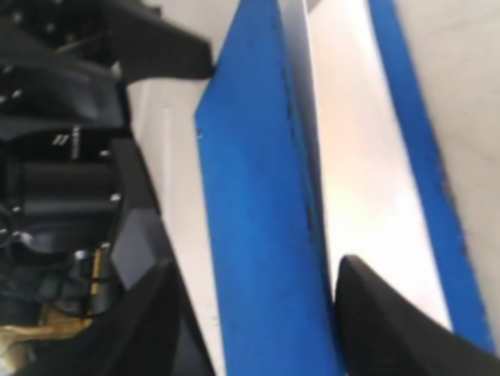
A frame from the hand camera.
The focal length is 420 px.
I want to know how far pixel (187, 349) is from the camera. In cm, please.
47.4cm

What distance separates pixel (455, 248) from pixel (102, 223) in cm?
37.8cm

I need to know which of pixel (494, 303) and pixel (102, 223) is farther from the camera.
pixel (102, 223)

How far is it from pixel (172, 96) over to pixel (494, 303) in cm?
32.1cm

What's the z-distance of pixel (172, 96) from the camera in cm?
38.8cm

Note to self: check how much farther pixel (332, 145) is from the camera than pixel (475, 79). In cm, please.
6.1cm

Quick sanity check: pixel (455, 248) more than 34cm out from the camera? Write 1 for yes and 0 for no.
0

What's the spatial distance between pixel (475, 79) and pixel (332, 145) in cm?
7.1cm

